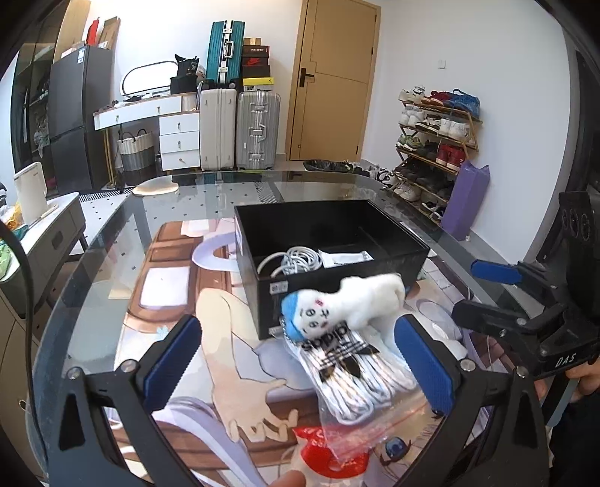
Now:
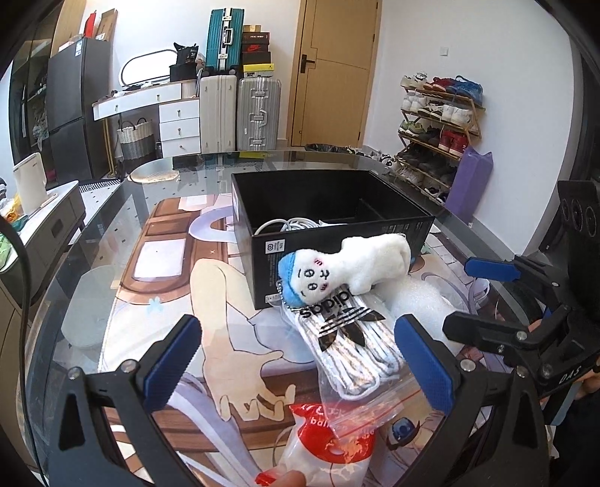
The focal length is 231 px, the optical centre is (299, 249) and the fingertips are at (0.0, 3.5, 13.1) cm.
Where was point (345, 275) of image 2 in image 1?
[343, 313]
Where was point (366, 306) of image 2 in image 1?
[362, 341]
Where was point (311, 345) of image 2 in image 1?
[312, 376]
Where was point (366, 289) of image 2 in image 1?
[362, 325]
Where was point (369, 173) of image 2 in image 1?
[368, 202]
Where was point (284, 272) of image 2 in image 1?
[287, 311]
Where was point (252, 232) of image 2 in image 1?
[254, 265]
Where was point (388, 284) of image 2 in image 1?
[384, 318]
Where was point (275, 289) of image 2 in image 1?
[278, 322]
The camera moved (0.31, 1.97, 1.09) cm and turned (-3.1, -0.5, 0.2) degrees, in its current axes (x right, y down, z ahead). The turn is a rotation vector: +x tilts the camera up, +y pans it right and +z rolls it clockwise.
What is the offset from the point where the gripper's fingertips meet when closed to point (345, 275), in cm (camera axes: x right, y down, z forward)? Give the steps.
In image 1: (343, 313)
Lens distortion: too large to triangulate
Estimated depth ≈ 14.4 cm
Right of the camera = (x − centre x) × depth ÷ focal length = (345 − 299) × 14.4 ÷ 231 = 2.9 cm
Down from the camera = (y − centre y) × depth ÷ focal length = (275 − 249) × 14.4 ÷ 231 = 1.6 cm
Offset = (right, down, depth) − fingertips = (2.9, 1.6, 14.4) − (0.0, 3.5, 13.1) = (2.9, -1.9, 1.3) cm
If I closed now, would that point be between the fingertips? no
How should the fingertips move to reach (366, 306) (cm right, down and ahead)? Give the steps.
In image 1: (362, 341)
Lens distortion: too large to triangulate
Estimated depth ≈ 14.6 cm
Right of the camera ≈ 4.5 cm
Down from the camera ≈ 3.9 cm
Offset = (right, down, depth) − fingertips = (4.5, 3.9, 14.6) − (0.0, 3.5, 13.1) = (4.5, 0.4, 1.5) cm
If I closed now, would that point be between the fingertips? maybe
